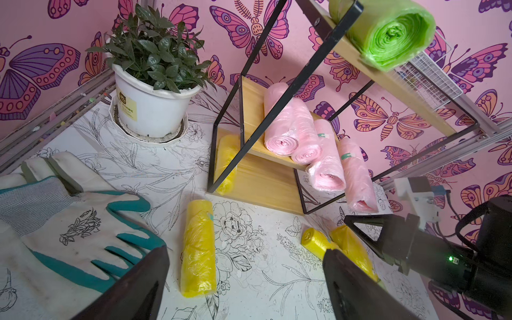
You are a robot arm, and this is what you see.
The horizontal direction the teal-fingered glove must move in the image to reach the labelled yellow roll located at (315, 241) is right.
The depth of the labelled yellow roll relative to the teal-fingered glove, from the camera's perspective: farther.
